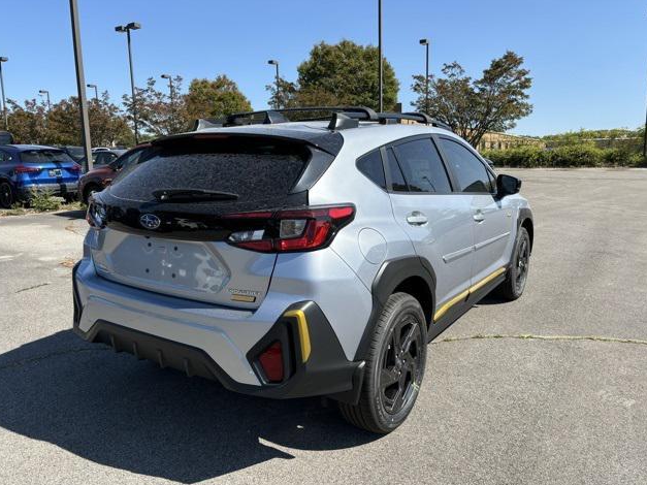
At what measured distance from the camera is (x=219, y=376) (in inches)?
95.2

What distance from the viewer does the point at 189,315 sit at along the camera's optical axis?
2.49 m

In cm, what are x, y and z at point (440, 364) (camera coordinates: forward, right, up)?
(381, 83, -88)

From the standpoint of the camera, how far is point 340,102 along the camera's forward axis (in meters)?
37.2

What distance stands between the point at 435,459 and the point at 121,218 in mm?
2043

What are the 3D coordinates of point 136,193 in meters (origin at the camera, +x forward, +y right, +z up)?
(2.85, -1.00, 0.26)

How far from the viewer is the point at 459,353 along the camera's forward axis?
4.03m

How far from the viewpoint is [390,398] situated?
9.66 feet

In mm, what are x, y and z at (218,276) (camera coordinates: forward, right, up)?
(2480, -491, -156)

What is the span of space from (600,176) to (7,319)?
27389 millimetres

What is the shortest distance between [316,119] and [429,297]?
1.68 meters

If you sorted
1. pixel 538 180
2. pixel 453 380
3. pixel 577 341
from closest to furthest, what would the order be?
1. pixel 453 380
2. pixel 577 341
3. pixel 538 180

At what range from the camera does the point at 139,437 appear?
2866mm

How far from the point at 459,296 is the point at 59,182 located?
12.2 meters

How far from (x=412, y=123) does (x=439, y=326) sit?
146 cm

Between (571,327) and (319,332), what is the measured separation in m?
3.12

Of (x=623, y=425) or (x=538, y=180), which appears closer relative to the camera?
(x=623, y=425)

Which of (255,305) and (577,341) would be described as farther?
(577,341)

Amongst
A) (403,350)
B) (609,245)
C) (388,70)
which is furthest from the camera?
(388,70)

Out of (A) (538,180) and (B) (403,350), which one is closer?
(B) (403,350)

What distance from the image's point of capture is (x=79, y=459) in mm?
2658

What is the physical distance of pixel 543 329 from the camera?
4559mm

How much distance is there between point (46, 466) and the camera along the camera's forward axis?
260cm
